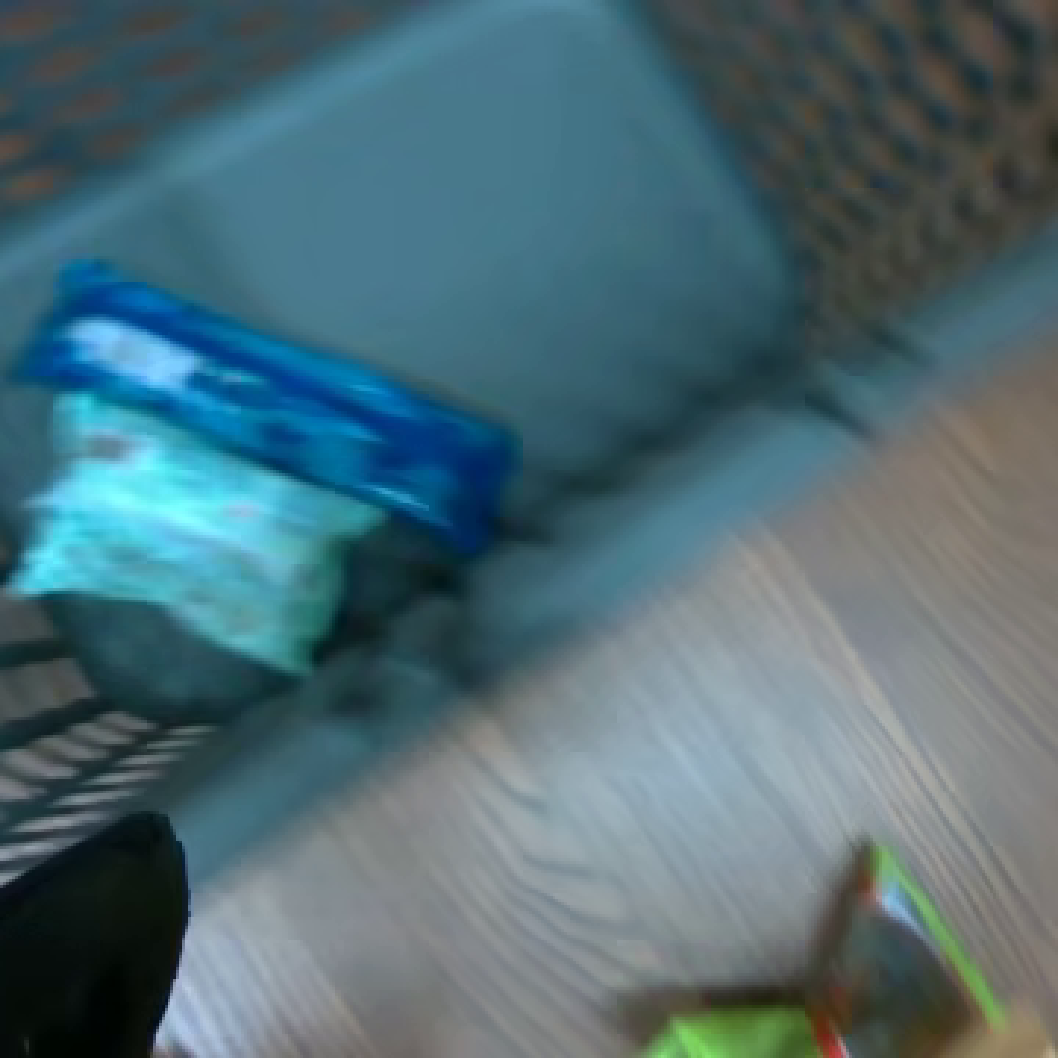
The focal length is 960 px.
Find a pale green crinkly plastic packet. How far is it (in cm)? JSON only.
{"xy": [183, 530], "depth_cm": 39.6}
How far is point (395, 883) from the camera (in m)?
0.43
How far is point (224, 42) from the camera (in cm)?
38.9
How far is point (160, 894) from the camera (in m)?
0.10
